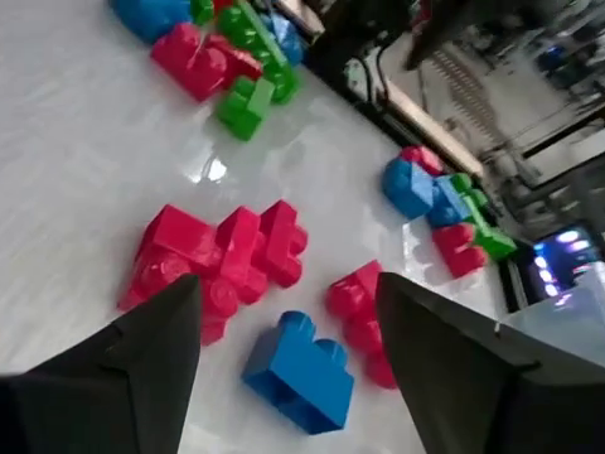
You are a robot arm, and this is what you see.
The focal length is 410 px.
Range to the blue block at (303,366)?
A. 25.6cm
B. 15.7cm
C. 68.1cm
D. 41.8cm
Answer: A
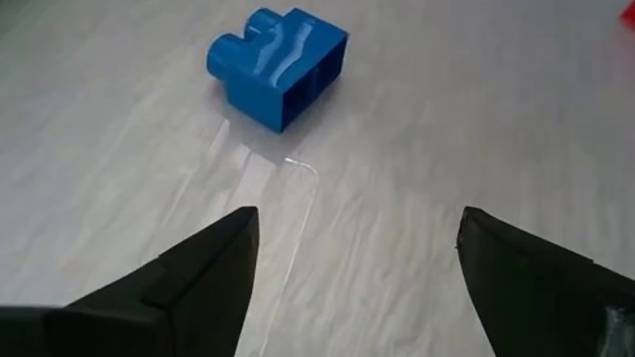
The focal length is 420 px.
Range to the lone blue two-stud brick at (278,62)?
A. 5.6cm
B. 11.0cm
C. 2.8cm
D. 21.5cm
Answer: D
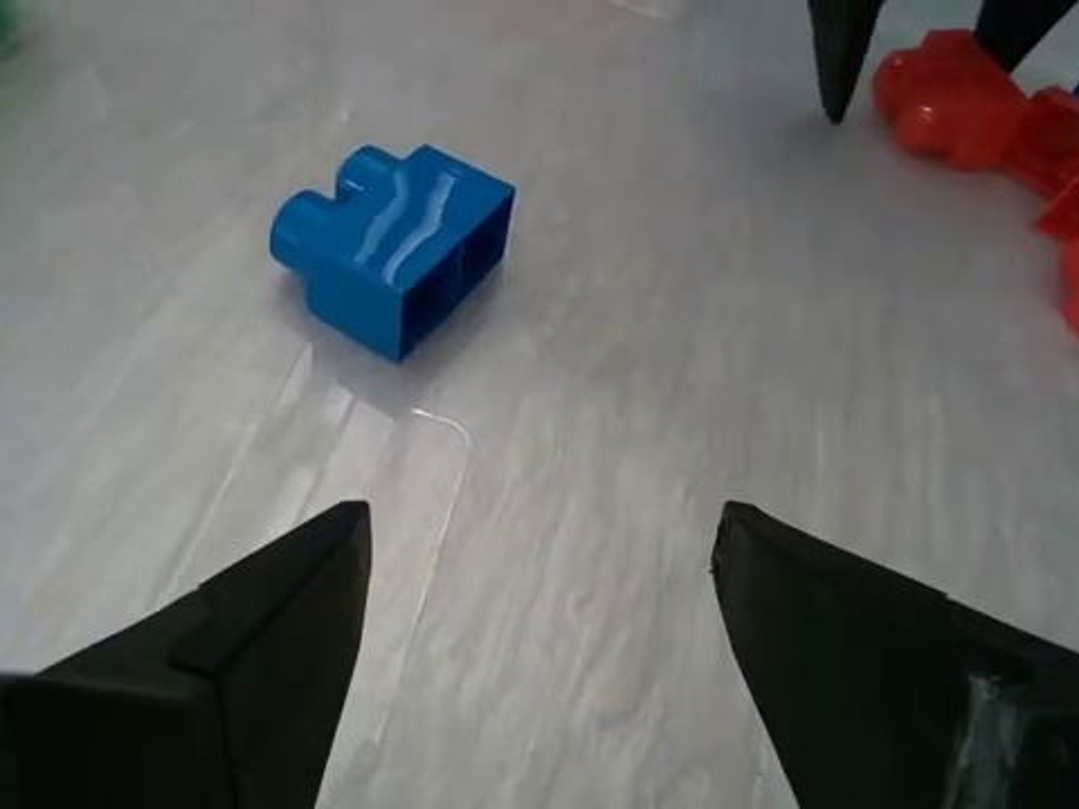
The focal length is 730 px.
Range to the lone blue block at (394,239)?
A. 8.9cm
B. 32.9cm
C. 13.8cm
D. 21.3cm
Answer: D
